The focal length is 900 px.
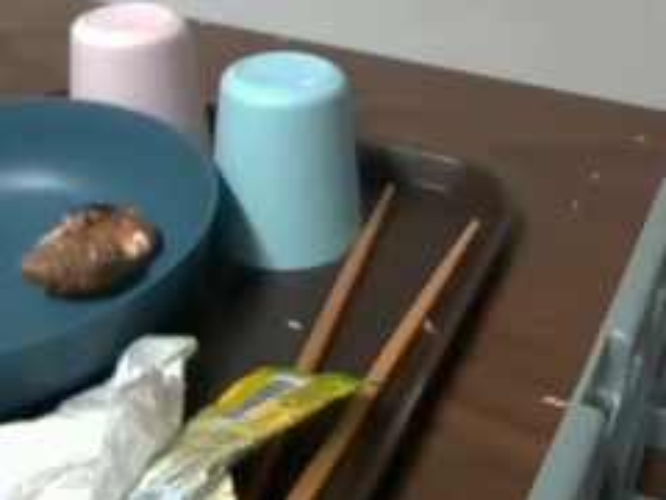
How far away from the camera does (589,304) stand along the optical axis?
0.409 metres

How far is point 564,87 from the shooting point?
0.612 meters

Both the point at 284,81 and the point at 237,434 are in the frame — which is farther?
the point at 284,81

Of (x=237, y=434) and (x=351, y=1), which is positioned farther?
(x=351, y=1)

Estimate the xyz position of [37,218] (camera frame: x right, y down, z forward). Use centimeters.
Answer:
(-13.8, -1.6, 45.0)

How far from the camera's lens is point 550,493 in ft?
0.632

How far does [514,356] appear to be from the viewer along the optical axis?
14.91 inches

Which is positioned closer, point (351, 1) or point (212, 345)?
point (212, 345)

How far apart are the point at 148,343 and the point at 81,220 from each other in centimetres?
11.5

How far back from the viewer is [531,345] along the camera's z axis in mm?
385

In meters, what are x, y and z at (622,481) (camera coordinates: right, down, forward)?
(0.089, 0.071, 0.271)

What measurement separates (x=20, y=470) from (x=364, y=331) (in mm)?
149

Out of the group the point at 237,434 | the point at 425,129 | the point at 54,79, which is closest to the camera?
the point at 237,434

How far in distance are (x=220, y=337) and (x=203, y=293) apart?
0.032 m

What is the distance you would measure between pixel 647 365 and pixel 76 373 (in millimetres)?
197

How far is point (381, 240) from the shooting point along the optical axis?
0.443 m

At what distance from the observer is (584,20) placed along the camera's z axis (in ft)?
1.911

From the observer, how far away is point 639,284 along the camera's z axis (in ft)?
0.829

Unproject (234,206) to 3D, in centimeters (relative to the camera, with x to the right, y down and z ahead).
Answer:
(-4.3, -2.0, 41.6)

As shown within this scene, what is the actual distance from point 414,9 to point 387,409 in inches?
14.51

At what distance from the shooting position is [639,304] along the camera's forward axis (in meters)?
0.245

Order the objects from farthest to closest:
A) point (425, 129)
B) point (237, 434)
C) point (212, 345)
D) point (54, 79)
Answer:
point (54, 79)
point (425, 129)
point (212, 345)
point (237, 434)

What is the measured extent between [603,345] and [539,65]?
41.7 centimetres
